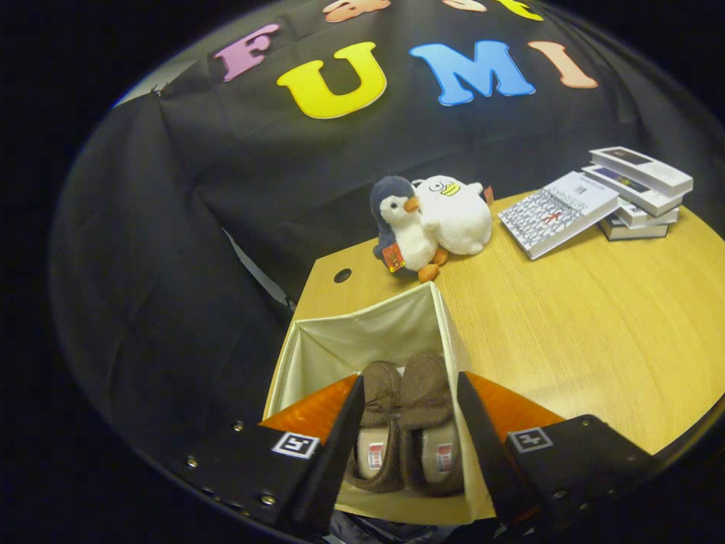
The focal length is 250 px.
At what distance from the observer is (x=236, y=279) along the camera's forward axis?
873 mm

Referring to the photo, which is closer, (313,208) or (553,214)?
(553,214)

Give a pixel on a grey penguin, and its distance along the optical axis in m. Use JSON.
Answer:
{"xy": [402, 226], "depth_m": 0.456}

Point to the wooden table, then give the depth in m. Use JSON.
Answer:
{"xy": [598, 333], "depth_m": 0.224}

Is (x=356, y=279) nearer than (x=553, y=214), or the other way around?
(x=553, y=214)

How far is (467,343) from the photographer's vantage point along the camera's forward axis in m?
0.347

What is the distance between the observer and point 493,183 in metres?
0.666

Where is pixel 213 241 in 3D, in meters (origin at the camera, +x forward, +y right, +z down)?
(0.808, -0.570, -0.134)

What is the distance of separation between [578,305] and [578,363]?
112 mm

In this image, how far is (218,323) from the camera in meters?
0.759

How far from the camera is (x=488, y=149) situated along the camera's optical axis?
0.600 meters

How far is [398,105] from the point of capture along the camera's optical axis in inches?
22.08

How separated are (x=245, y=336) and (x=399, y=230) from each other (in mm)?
739

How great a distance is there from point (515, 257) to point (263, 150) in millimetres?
799

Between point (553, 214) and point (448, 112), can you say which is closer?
point (553, 214)

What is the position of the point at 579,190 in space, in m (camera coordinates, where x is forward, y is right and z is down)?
(0.343, 0.441, -0.209)

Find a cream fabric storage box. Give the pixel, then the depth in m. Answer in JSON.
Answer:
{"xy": [342, 344], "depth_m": 0.312}

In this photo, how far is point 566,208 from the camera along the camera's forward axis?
35.0cm

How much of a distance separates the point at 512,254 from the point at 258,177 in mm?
791

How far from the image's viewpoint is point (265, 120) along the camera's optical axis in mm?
601
